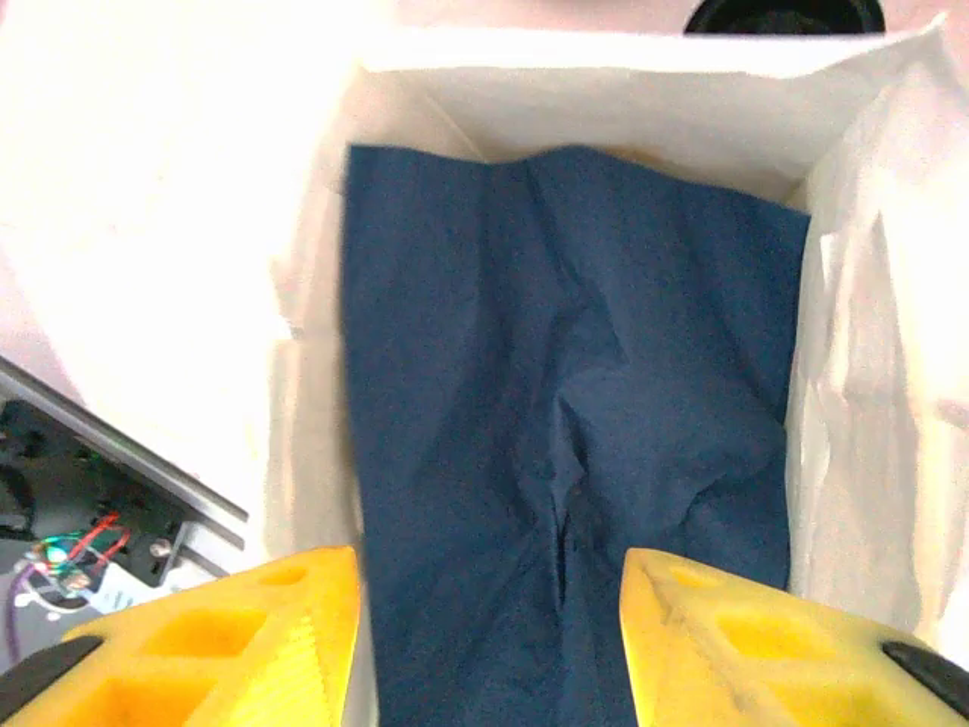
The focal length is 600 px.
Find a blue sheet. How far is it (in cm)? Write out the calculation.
Pixel: (576, 394)
Edges: (350, 436), (783, 440)
Size in the image = √((783 − 350)² + (440 − 436)²) = 433 px
Physical size ≈ 13.0 cm
Depth = focal length × physical size ÷ size in the image = 600 × 13.0 ÷ 433 = 18.0 cm
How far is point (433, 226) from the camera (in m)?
0.170
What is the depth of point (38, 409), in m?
0.477
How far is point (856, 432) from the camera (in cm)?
12.9
